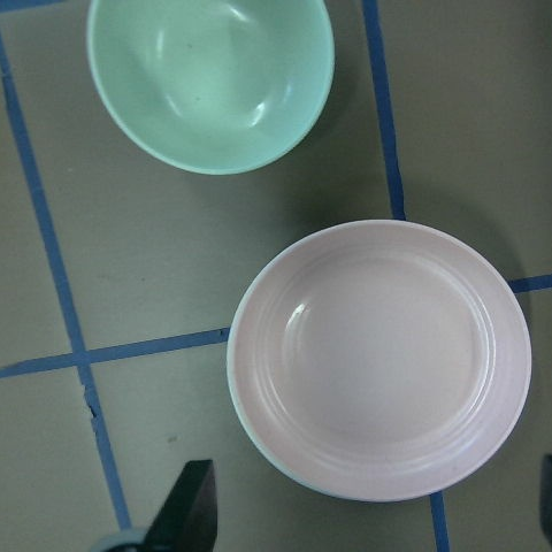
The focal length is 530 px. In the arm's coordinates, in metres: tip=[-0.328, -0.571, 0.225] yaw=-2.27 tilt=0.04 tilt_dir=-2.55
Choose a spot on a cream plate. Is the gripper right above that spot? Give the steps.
Cream plate: at (380, 359)
Spot straight below the gripper: (339, 319)
Error right in the picture ≈ 0.029 m
Error up in the picture ≈ -0.031 m
Picture right, in the arm's axes = (cos(yaw), sin(yaw)) = (cos(-2.27), sin(-2.27)) = (-0.644, -0.765)
Picture up, in the arm's axes = (-sin(yaw), cos(yaw)) = (0.765, -0.644)
Move = error right · picture right + error up · picture up = 0.029 · (-0.644, -0.765) + (-0.031) · (0.765, -0.644) = (-0.042, -0.002) m
Target = tip + move = (-0.328, -0.571) + (-0.042, -0.002) = (-0.370, -0.573) m
Distance to move = √((-0.042)² + (-0.002)²) = 0.042 m
Lined up (within 0.02 m)? 0.042 ≥ 0.02, so no
